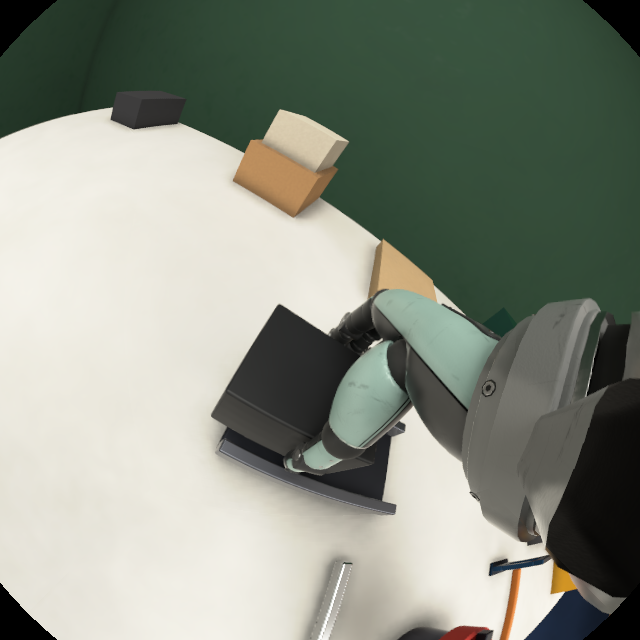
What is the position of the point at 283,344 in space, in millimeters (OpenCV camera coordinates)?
(-23, 15, 154)

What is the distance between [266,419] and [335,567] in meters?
0.18

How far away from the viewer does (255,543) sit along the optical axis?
0.14 m

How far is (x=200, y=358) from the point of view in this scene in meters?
0.22

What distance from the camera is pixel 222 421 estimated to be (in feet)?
0.49

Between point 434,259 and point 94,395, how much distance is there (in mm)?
1181

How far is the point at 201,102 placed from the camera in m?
0.76

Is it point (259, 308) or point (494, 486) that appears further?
point (259, 308)

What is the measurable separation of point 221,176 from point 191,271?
305 mm

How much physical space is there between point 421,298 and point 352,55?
1087 mm

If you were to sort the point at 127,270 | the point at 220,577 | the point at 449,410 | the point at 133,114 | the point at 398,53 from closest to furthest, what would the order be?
the point at 449,410 < the point at 220,577 < the point at 127,270 < the point at 133,114 < the point at 398,53

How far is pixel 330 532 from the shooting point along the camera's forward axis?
175mm

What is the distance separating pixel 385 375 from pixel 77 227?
1.254 feet

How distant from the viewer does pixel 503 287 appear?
39.04 inches

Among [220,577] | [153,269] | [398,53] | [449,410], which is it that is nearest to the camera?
[449,410]

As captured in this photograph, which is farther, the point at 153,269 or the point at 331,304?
the point at 331,304

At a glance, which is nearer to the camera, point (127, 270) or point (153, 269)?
point (127, 270)

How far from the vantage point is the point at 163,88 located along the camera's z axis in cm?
70.0

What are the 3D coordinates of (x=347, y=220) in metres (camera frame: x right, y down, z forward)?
(0.074, -0.267, 0.632)

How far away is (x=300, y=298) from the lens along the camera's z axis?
0.35 m

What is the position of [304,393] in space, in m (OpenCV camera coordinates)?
(-0.009, 0.043, 0.141)

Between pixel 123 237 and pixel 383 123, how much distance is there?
943mm

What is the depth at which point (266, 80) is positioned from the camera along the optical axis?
0.68 metres
